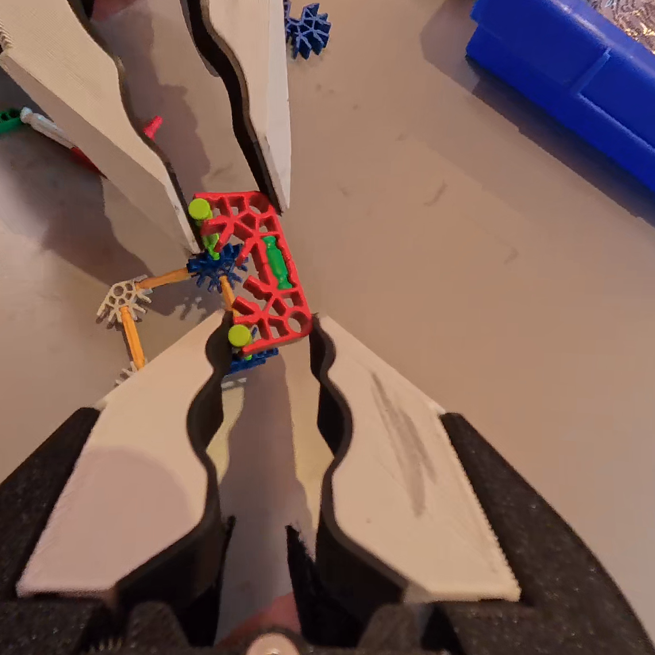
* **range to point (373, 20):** 27.3 centimeters
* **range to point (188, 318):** 18.0 centimeters
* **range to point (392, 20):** 27.7 centimeters
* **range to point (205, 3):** 11.9 centimeters
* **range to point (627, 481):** 21.9 centimeters
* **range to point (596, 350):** 24.0 centimeters
